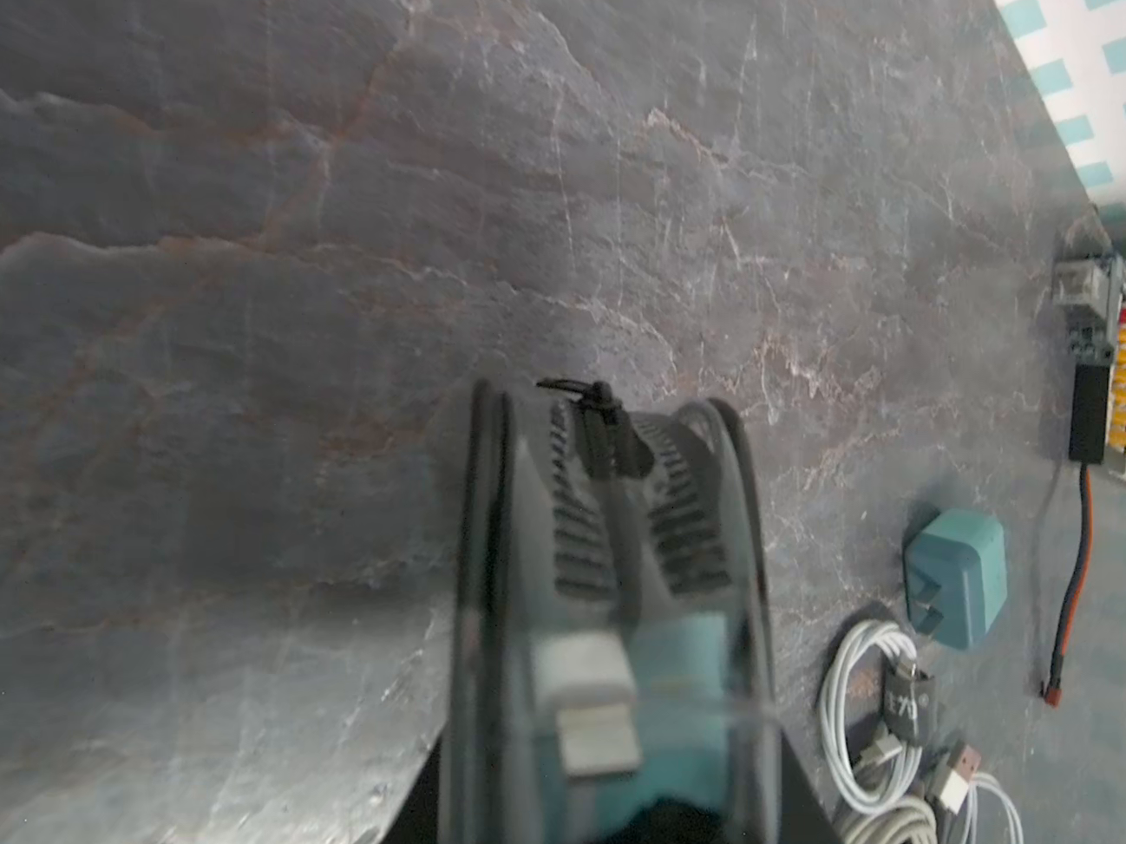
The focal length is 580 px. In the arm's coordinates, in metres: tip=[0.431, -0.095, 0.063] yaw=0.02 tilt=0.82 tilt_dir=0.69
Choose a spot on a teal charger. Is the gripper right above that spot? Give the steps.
Teal charger: at (681, 705)
Going straight down, the gripper lands at: (467, 585)
Error right in the image ≈ -0.021 m, after correcting for the viewing angle (in raw pixels, the point is right of the landing spot)
Error up in the image ≈ 0.019 m, after correcting for the viewing angle (in raw pixels, the point is below the landing spot)
Image right, in the arm's axes = (cos(yaw), sin(yaw)) = (cos(0.02), sin(0.02)) = (1.000, 0.020)
Image up, in the arm's axes = (-sin(yaw), cos(yaw)) = (-0.020, 1.000)
Move = error right × image right + error up × image up = -0.021 × (1.000, 0.020) + 0.019 × (-0.020, 1.000) = (-0.021, 0.019) m
Target = tip + move = (0.431, -0.095) + (-0.021, 0.019) = (0.410, -0.076) m
Distance to move = √((-0.021)² + 0.019²) = 0.028 m
Lined up (within 0.02 m)? 0.028 ≥ 0.02, so no
